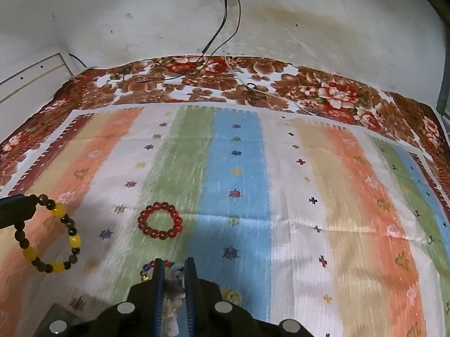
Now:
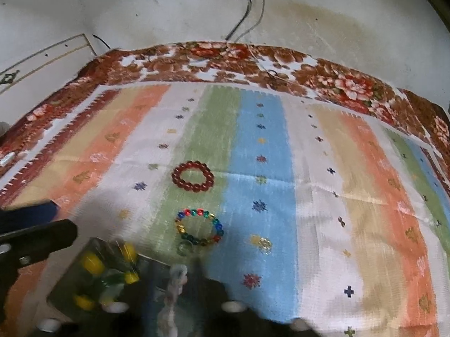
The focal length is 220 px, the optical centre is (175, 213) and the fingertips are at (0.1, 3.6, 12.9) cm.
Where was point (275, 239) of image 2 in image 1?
[245, 291]
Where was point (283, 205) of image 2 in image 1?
[257, 249]
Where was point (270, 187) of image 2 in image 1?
[244, 229]
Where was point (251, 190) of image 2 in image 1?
[222, 234]
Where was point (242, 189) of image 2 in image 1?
[212, 233]
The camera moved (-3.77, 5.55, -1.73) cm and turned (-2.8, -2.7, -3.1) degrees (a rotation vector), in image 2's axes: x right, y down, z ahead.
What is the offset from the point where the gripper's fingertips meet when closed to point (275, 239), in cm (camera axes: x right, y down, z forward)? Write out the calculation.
Match in image 1: (245, 291)
Lens distortion: too large to triangulate
Depth ≈ 27.0 cm
Right of the camera ≈ 13.2 cm
Down from the camera ≈ 3.5 cm
From the fingertips = (right, down, depth) − fingertips = (13.2, 3.5, 27.0) − (0.1, 3.6, 12.9) = (13.1, -0.1, 14.1) cm
If I closed now, would that point be between the fingertips? no
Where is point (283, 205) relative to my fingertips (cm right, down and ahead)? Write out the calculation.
Match in image 1: (257, 249)
Lens distortion: too large to triangulate
Depth ≈ 30.3 cm
Right of the camera ≈ 16.3 cm
Down from the camera ≈ -1.2 cm
From the fingertips = (right, down, depth) − fingertips = (16.3, -1.2, 30.3) − (0.1, 3.6, 12.9) = (16.2, -4.8, 17.4) cm
If I closed now, would that point be between the fingertips? no
